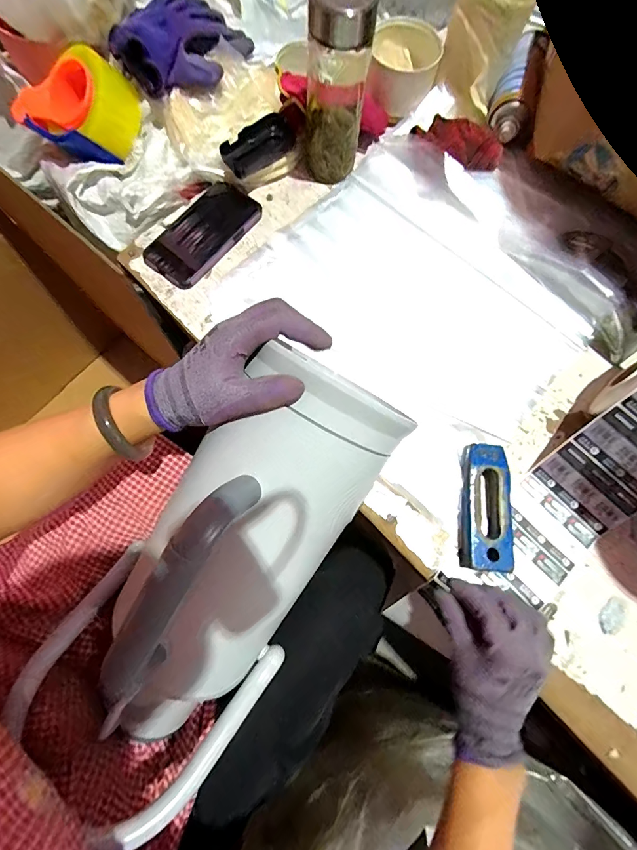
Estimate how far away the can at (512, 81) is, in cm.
53.9
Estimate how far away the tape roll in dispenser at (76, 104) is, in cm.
49.7
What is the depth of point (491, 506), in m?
0.408
